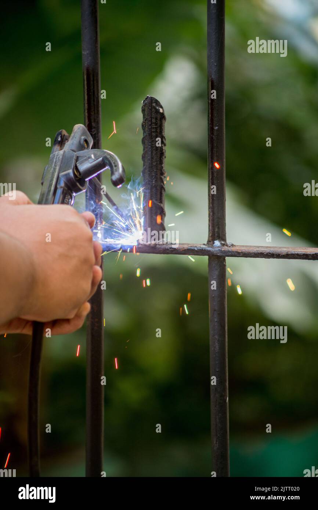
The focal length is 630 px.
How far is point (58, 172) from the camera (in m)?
0.474
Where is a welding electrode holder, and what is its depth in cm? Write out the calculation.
Location: (63, 190)
Endpoints: (30, 476), (81, 124)
Size in the image = √((81 - 30)² + (476 - 124)²) = 356 px
True size ≈ 27.0 cm
Depth = focal length · true size / size in the image = 630 · 27.0 / 356 = 47.8 cm
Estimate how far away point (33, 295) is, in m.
0.435
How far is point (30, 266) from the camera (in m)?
0.428
